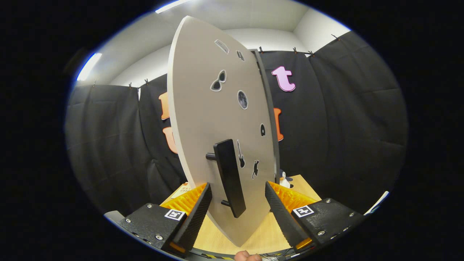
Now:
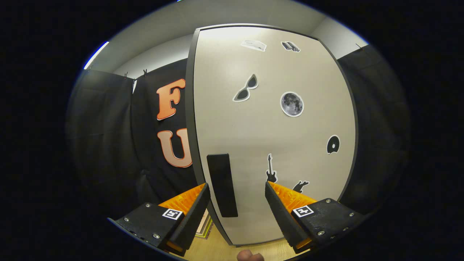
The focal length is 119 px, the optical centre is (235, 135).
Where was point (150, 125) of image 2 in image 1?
[156, 124]
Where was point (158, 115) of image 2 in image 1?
[162, 116]
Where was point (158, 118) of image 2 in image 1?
[162, 118]
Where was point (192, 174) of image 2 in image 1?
hidden
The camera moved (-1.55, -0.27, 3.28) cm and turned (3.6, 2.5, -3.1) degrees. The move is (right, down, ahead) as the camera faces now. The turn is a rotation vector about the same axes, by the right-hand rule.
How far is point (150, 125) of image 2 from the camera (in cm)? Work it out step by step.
Match in image 1: (156, 124)
Lens distortion: too large to triangulate
Depth ≈ 37.5 cm
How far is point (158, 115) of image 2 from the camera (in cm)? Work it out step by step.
Match in image 1: (162, 116)
Lens distortion: too large to triangulate
Depth ≈ 37.1 cm
